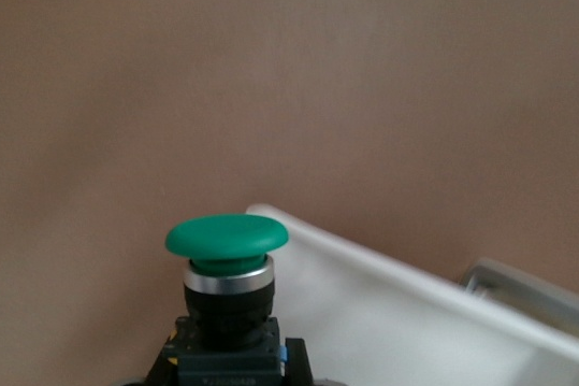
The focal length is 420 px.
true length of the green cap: 3.6 cm
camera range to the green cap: 12.2 cm
